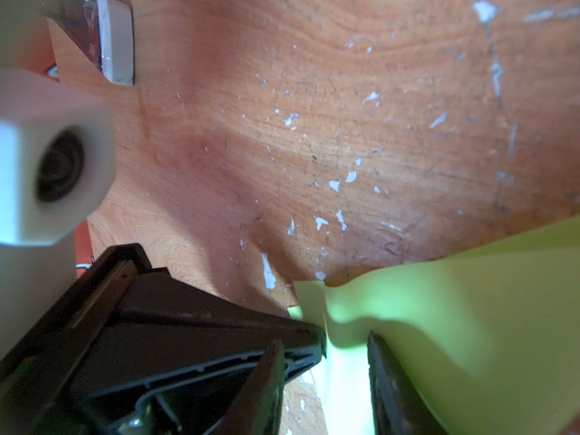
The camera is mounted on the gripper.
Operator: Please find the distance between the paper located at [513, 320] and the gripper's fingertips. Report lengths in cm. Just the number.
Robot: 6.3
